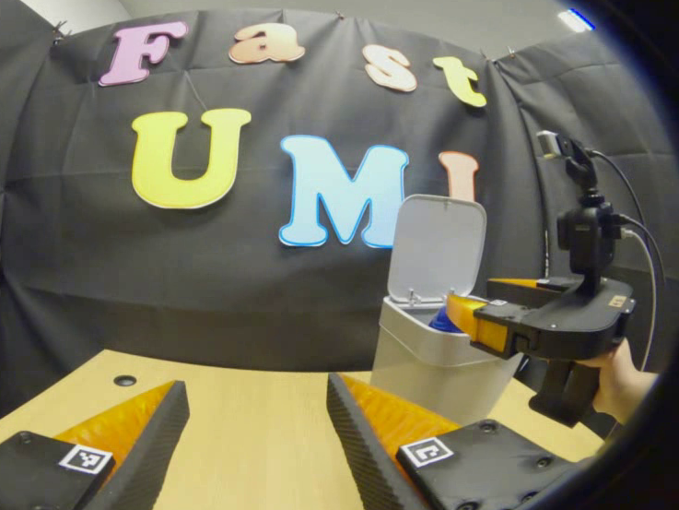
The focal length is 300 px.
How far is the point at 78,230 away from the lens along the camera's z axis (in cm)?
57.8

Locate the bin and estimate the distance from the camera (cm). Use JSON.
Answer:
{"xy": [440, 370], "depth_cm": 34.7}

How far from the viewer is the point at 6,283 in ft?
1.610

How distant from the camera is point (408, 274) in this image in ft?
1.808

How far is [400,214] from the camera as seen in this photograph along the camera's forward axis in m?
0.525

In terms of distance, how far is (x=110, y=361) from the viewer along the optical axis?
56.6cm

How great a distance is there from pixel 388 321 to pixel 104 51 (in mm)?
1306

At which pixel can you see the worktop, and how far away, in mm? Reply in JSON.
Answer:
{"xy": [251, 467], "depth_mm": 351}

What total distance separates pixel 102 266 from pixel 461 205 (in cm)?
90.5

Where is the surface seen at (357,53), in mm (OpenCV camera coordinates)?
(131, -784, 814)

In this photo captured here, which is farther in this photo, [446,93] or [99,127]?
[446,93]

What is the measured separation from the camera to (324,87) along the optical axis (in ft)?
2.600

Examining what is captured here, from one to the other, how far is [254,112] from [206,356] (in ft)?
2.668

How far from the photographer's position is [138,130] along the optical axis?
0.613 m

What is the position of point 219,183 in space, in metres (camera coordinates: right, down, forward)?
(-0.303, -0.214, 0.699)

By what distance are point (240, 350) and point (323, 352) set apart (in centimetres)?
23.0

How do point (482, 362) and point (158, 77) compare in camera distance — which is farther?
point (158, 77)

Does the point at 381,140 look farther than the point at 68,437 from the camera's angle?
Yes

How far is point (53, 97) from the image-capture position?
1.655 ft
